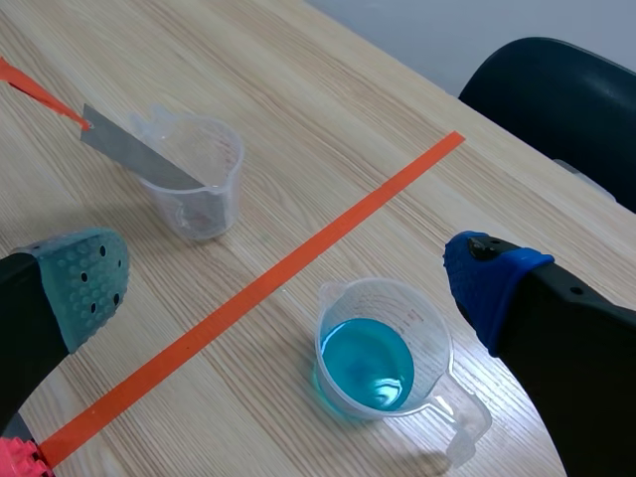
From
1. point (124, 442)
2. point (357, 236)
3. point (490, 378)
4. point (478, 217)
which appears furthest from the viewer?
point (478, 217)

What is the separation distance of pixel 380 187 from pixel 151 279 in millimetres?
258

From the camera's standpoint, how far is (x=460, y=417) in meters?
0.255

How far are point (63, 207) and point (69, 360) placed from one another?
6.25 inches

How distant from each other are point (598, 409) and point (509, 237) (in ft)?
1.303

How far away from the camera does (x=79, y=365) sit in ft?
1.000

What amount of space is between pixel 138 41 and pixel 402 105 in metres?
0.381

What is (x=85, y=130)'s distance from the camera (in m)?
0.273

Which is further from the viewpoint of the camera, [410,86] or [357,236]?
[410,86]

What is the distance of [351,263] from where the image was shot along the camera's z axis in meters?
0.385

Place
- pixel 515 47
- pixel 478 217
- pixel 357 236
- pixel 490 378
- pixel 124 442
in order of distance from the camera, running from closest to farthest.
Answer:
1. pixel 124 442
2. pixel 490 378
3. pixel 357 236
4. pixel 478 217
5. pixel 515 47

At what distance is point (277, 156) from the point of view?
0.452 meters

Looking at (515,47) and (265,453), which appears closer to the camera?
(265,453)

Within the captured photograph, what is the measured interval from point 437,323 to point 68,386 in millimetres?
283

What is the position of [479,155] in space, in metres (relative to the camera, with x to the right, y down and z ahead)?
(0.200, -0.104, 0.498)

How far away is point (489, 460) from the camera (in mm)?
303

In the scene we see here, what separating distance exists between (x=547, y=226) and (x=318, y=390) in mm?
324

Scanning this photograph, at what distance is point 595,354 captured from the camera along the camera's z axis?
67 mm

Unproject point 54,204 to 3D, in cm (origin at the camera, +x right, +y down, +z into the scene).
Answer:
(-26.8, -3.2, 38.2)

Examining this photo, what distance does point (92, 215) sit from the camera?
38.1 cm

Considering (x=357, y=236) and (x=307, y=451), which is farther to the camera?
(x=357, y=236)

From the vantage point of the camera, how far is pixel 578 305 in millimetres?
70

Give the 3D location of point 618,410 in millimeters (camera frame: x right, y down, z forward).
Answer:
(49, 29, 64)
